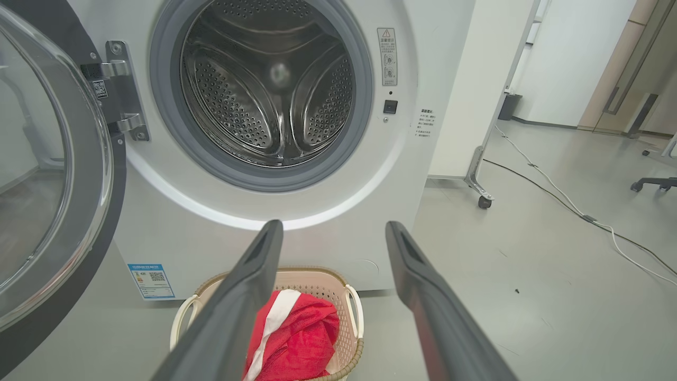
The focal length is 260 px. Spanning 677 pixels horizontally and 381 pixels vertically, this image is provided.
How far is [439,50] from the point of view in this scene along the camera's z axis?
383 millimetres

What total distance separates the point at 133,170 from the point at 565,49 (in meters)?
3.773

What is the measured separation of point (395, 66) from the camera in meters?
0.401

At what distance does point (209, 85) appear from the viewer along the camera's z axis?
27.16 inches

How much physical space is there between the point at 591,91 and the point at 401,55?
379.3cm

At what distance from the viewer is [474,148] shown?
46.84 inches

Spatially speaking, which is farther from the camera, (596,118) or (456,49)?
(596,118)

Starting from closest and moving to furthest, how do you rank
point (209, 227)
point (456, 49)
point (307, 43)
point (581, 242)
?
1. point (456, 49)
2. point (209, 227)
3. point (307, 43)
4. point (581, 242)

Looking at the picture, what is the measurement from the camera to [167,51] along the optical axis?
1.149ft

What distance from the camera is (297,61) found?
67.3cm

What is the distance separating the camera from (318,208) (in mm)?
518

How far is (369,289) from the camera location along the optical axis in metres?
0.673

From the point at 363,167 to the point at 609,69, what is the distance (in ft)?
12.795

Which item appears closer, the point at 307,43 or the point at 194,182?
the point at 194,182

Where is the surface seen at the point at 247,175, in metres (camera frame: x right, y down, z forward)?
(-0.166, -0.050, 0.465)

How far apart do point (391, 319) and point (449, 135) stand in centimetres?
85.8

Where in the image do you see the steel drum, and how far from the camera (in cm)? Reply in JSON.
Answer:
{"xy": [270, 95], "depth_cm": 71.5}

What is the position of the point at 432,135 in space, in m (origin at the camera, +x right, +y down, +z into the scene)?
(0.163, -0.120, 0.456)
